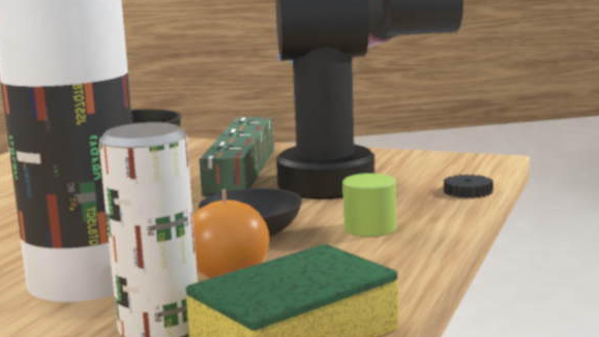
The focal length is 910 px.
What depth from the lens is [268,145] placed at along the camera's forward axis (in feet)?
3.365

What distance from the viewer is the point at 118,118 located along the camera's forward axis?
636 millimetres

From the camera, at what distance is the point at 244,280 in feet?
1.844

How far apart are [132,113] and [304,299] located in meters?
0.420

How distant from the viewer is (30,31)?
597 millimetres

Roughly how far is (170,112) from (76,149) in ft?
0.873

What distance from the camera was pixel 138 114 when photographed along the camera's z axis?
0.894 metres

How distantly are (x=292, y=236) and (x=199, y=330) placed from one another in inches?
8.77

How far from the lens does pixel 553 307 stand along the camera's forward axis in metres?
2.113

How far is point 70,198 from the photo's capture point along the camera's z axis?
2.053ft

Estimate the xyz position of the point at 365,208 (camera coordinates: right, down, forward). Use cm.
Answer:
(5.5, 3.3, 74.8)

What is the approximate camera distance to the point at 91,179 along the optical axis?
0.627m

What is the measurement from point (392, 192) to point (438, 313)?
0.160 m

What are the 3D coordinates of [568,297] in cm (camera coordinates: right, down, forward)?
(64.4, 30.9, 216.8)

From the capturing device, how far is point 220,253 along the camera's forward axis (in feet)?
2.109

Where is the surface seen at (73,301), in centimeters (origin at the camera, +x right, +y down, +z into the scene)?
(-16.0, 9.5, 64.5)
